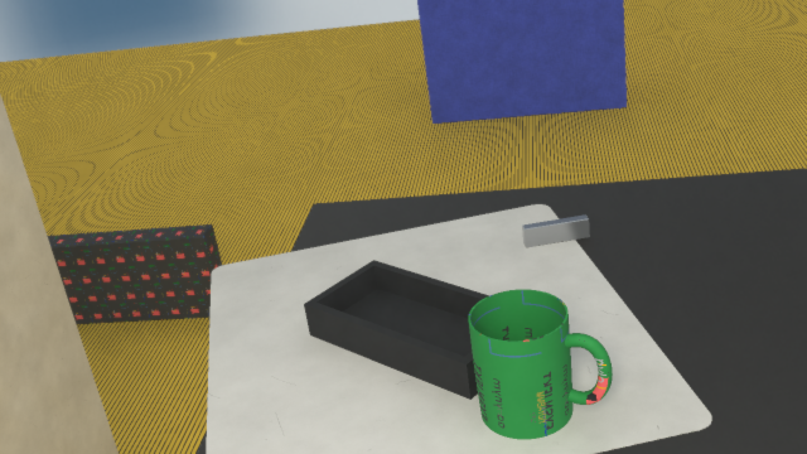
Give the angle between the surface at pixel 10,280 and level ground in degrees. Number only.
90
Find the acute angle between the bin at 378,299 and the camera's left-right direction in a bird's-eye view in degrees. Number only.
41
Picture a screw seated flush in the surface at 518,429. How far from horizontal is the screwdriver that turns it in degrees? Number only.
2
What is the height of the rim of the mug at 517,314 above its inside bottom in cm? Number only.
7.9
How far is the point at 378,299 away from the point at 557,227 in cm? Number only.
19.8
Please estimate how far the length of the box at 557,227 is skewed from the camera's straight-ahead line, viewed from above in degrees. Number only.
88
